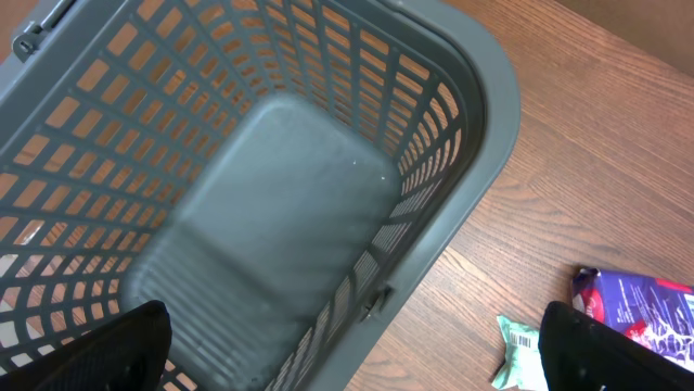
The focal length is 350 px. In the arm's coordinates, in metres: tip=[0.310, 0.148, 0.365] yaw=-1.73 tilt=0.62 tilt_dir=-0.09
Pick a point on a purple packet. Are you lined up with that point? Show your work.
Purple packet: at (642, 304)
Going straight down, the gripper lands at: (359, 269)
Error right in the picture ≈ 0.310 m
Error up in the picture ≈ -0.032 m
Picture right, in the arm's axes = (cos(yaw), sin(yaw)) = (cos(-1.73), sin(-1.73)) = (-0.159, -0.987)
Picture up, in the arm's axes = (-sin(yaw), cos(yaw)) = (0.987, -0.159)
Move = error right * picture right + error up * picture up = 0.310 * (-0.159, -0.987) + (-0.032) * (0.987, -0.159) = (-0.081, -0.301) m
Goal = tip + move = (0.310, 0.148) + (-0.081, -0.301) = (0.229, -0.153) m
Length of the move = sqrt((-0.081)^2 + (-0.301)^2) = 0.312 m
Lined up (within 0.02 m)? 0.312 >= 0.02, so no
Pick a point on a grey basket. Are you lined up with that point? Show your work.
Grey basket: at (343, 98)
Going straight down, the gripper lands at: (359, 269)
Error right in the picture ≈ -0.019 m
Error up in the picture ≈ 0.189 m
Picture right, in the arm's axes = (cos(yaw), sin(yaw)) = (cos(-1.73), sin(-1.73)) = (-0.159, -0.987)
Picture up, in the arm's axes = (-sin(yaw), cos(yaw)) = (0.987, -0.159)
Move = error right * picture right + error up * picture up = -0.019 * (-0.159, -0.987) + 0.189 * (0.987, -0.159) = (0.190, -0.011) m
Goal = tip + move = (0.310, 0.148) + (0.190, -0.011) = (0.500, 0.137) m
Length of the move = sqrt(0.190^2 + (-0.011)^2) = 0.190 m
Lined up (within 0.02 m)? 0.190 >= 0.02, so no
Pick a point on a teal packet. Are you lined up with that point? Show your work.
Teal packet: at (522, 373)
Going straight down, the gripper lands at: (359, 269)
Error right in the picture ≈ 0.198 m
Error up in the picture ≈ -0.122 m
Picture right, in the arm's axes = (cos(yaw), sin(yaw)) = (cos(-1.73), sin(-1.73)) = (-0.159, -0.987)
Picture up, in the arm's axes = (-sin(yaw), cos(yaw)) = (0.987, -0.159)
Move = error right * picture right + error up * picture up = 0.198 * (-0.159, -0.987) + (-0.122) * (0.987, -0.159) = (-0.152, -0.176) m
Goal = tip + move = (0.310, 0.148) + (-0.152, -0.176) = (0.158, -0.028) m
Length of the move = sqrt((-0.152)^2 + (-0.176)^2) = 0.233 m
Lined up (within 0.02 m)? 0.233 >= 0.02, so no
